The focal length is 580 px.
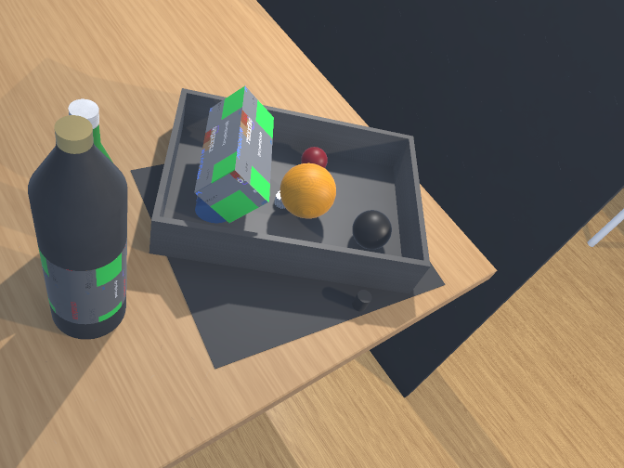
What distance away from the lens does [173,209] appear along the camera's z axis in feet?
2.771

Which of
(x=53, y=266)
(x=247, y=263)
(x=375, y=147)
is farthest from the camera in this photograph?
(x=375, y=147)

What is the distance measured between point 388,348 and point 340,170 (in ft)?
2.770

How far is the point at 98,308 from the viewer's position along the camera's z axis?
0.654 metres

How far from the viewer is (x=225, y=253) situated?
0.793 m

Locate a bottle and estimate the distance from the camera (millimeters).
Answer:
[81,231], 533 millimeters

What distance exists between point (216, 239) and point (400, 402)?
1113 millimetres

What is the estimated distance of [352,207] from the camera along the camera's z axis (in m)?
0.937

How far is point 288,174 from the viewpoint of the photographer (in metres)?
0.842

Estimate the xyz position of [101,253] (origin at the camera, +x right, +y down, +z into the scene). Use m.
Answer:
(-0.207, 0.019, 0.573)

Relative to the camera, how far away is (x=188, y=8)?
1.142m

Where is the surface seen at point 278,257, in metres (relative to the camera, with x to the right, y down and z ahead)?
(-0.046, 0.032, 0.798)

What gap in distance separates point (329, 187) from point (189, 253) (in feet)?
0.711

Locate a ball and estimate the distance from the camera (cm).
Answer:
(315, 157), 92.6 cm

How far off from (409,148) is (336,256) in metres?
0.264

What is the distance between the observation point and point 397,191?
38.22 inches

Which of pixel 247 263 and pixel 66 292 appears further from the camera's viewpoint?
pixel 247 263

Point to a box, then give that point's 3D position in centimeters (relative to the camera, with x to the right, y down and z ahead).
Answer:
(236, 156), at (-9.5, -9.7, 73.2)

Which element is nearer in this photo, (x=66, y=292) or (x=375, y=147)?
(x=66, y=292)

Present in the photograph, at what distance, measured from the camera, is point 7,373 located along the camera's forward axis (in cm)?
65.7
